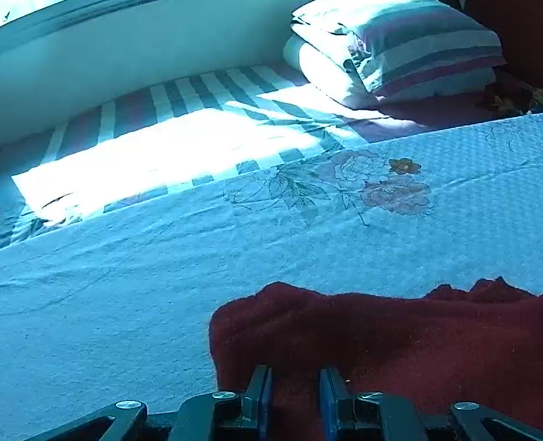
Query: Say which is nearer to the lens: the point at (1, 212) or the point at (20, 120).
Result: The point at (1, 212).
Query: depth from camera for the point at (471, 67)
(in cm)
Result: 117.0 centimetres.
Query: Find the distance between the point at (391, 26) and the camera. (in cm)
Result: 112.9 centimetres.
Query: Which one is more in the foreground, the point at (481, 38) or the point at (401, 200)?
Result: The point at (401, 200).
Query: If I drew a straight line from the point at (391, 26) to the point at (401, 200), how long would it be in cm?
Result: 99.3 centimetres.
Query: So is the point at (235, 264) further from the camera than 10 centimetres, would you say?
Result: Yes.
Query: Give me the direct distance from the point at (1, 212) to the point at (235, 264). (in cm)
Result: 102.2 centimetres.
Query: So how far is the point at (471, 67) from the point at (20, 120) in cm?
Result: 166.6 centimetres.
